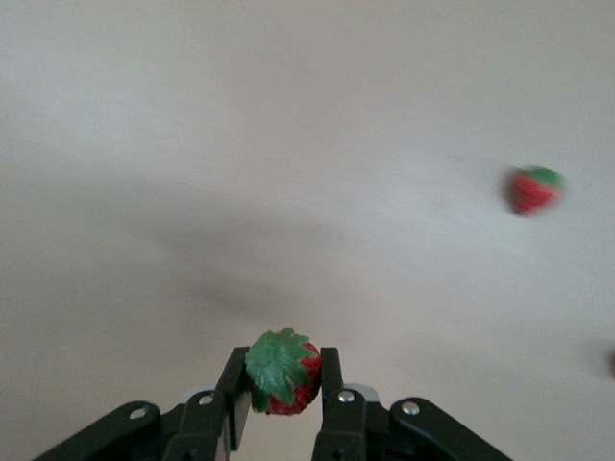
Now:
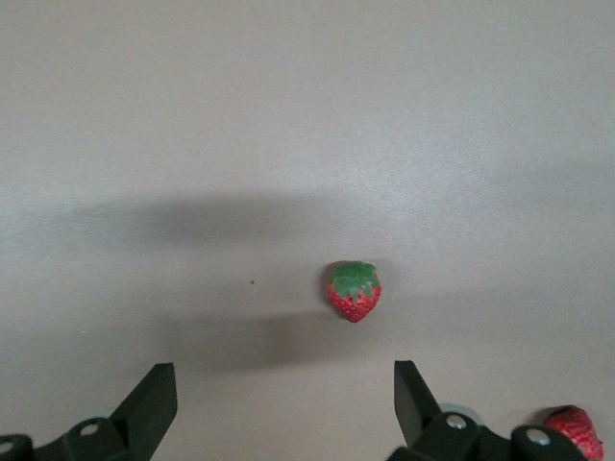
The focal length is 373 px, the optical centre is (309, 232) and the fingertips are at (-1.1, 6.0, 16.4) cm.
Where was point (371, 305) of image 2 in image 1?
[548, 197]
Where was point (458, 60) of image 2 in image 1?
out of view
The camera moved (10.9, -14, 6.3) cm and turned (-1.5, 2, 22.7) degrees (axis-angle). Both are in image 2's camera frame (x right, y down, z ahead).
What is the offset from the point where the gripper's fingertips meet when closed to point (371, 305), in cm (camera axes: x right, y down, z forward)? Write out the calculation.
In image 1: (548, 197)
Lens distortion: small
With the camera's turn undone = (548, 197) rotated by (1.5, -2, -22.7) degrees = (499, 102)
Disparity in y = 102 - 305 = -203 px
Pixels from centre = 102 - 232 = -130 px
Depth = (focal length * move down - pixels from centre * move ahead) / disparity = (373 * (-14) - (-130) * 6.3) / (-203) = (-5222 - (-819)) / (-203) = -4403 / (-203) = 21.7 cm
Right of the camera = (x - centre x) * depth / focal length = (371 - 309) * 21.7 / 373 = 3.6 cm
Down from the camera = (y - centre y) * depth / focal length = (305 - 232) * 21.7 / 373 = 4.2 cm
From the fingertips = (right, down, depth) - fingertips = (3.6, 4.2, 21.7) - (-1.1, 6.0, 16.4) = (4.7, -1.8, 5.3) cm
Between the fingers? no
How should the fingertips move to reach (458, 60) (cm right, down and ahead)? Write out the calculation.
In image 1: out of view, so can't triangulate
Depth by eye: about 22.5 cm
Right of the camera: about 9.1 cm
Down from the camera: about -10.5 cm
From the fingertips = (right, down, depth) - fingertips = (9.1, -10.5, 22.5) - (-1.1, 6.0, 16.4) = (10.2, -16.5, 6.1) cm
Between the fingers? no
